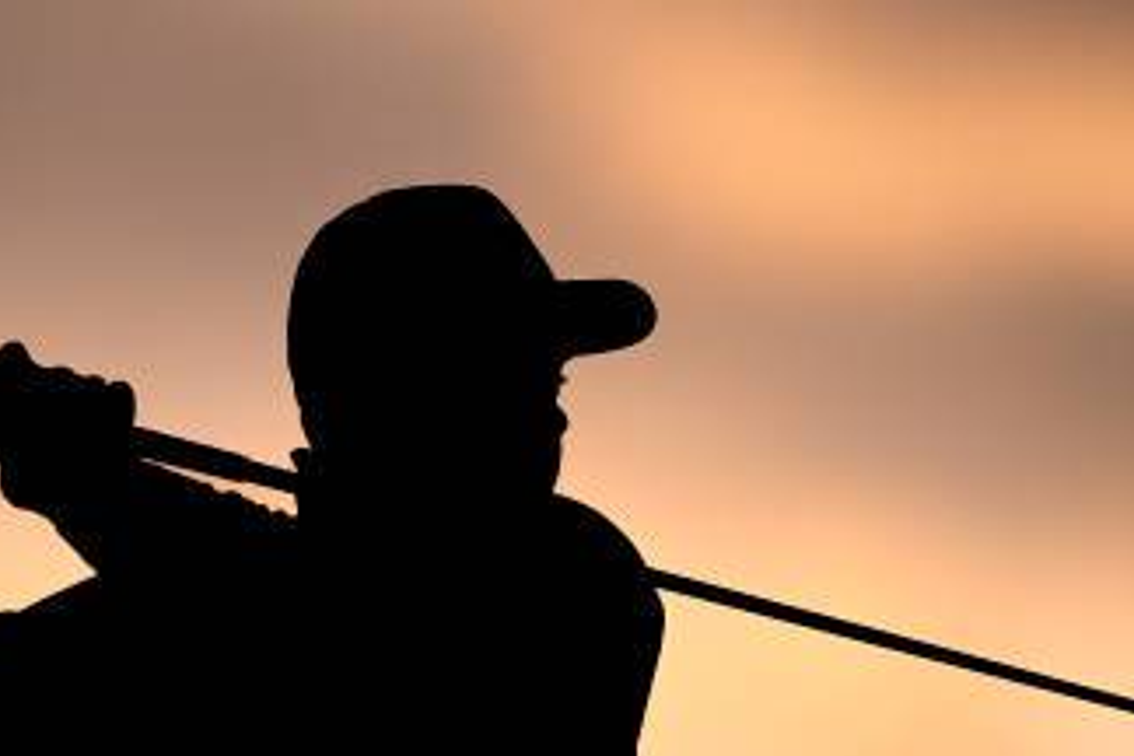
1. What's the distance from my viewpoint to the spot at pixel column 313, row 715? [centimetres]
about 277.8 centimetres
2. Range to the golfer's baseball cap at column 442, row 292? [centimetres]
about 268.0 centimetres
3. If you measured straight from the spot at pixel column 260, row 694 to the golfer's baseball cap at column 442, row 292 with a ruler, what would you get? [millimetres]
about 312 millimetres
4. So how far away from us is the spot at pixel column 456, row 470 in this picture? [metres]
about 2.769 metres
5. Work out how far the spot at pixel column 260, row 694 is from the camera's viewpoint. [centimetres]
about 275.5 centimetres
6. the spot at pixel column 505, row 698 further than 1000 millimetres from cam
yes
